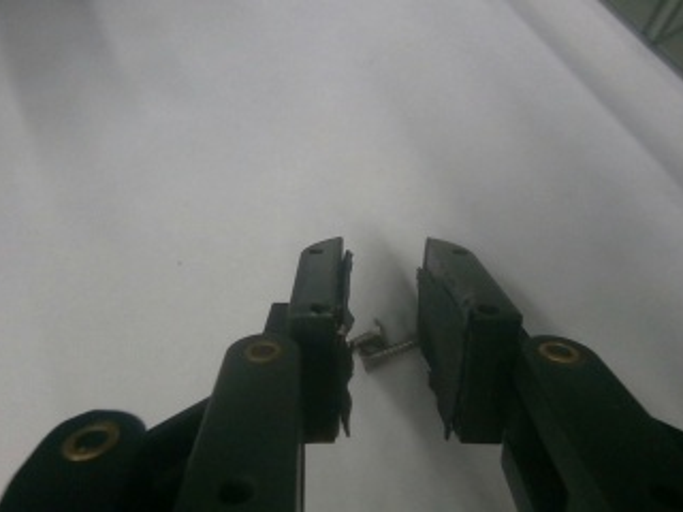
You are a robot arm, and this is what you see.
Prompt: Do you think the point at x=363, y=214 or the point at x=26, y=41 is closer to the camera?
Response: The point at x=363, y=214.

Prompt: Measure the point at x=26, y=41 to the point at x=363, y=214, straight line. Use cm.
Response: Approximately 15.8 cm.

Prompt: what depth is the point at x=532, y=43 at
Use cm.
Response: Approximately 13.3 cm.

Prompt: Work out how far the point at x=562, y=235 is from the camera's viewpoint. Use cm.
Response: Approximately 11.7 cm.

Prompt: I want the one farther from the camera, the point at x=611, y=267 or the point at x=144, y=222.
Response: The point at x=144, y=222.

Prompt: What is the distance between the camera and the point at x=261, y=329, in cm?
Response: Approximately 12.8 cm.

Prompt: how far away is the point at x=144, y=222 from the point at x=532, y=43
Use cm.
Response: Approximately 12.8 cm.

